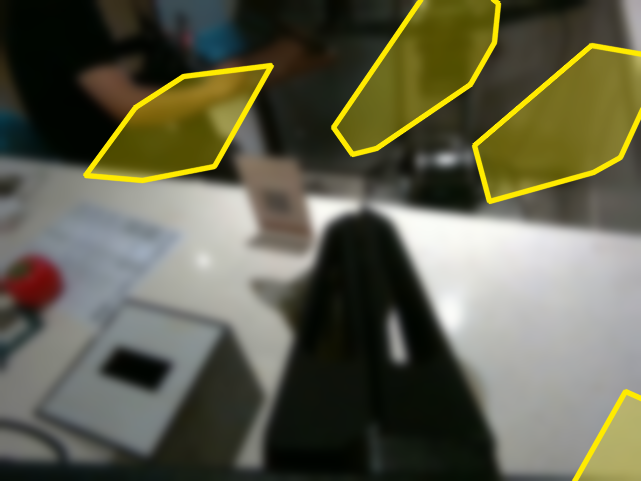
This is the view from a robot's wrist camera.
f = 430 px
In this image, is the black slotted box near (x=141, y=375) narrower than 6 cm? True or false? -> false
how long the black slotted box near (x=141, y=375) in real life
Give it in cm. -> 19.7 cm
